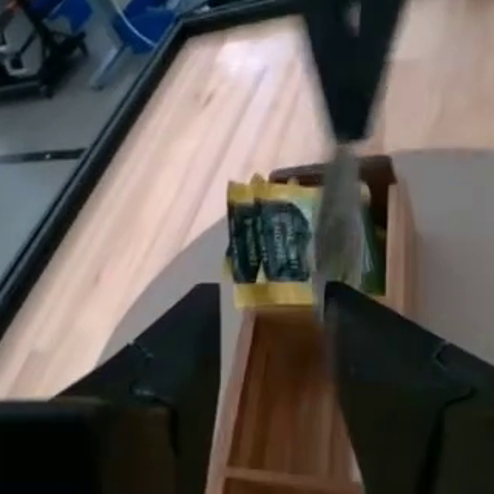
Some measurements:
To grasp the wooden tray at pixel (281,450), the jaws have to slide right.
